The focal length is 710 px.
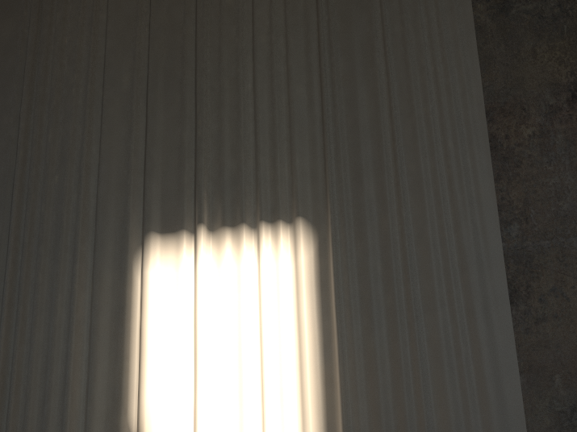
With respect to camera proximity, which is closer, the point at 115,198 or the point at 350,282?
the point at 350,282

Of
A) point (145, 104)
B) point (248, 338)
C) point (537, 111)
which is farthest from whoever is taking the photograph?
point (145, 104)

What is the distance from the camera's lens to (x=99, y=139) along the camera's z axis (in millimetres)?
8191

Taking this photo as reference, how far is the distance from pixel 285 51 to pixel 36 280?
368 centimetres

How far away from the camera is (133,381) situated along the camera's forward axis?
22.6 feet

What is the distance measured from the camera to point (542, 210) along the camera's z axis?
23.1 ft

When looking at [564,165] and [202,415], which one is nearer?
[202,415]

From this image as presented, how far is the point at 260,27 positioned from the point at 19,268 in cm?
377

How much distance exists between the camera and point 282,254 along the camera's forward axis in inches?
281

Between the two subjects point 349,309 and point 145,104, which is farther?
point 145,104

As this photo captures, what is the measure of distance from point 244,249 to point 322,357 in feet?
4.55

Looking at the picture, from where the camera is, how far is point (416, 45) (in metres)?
7.86

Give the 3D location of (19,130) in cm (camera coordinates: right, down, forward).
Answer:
(-307, -97, 829)

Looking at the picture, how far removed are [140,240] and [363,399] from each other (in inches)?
115

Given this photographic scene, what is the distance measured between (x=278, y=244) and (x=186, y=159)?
1.45 meters

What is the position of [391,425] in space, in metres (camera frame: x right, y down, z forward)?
(0.94, 1.89, 6.24)

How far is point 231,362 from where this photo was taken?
6.77 m

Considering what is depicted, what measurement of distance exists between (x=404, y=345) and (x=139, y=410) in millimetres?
2628

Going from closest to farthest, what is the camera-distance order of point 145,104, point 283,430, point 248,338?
point 283,430
point 248,338
point 145,104

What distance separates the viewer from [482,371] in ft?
20.6

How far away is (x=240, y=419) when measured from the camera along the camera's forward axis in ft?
21.3

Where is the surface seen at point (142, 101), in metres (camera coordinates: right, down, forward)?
(-1.65, -1.28, 8.25)

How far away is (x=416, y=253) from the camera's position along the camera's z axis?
6.94 metres
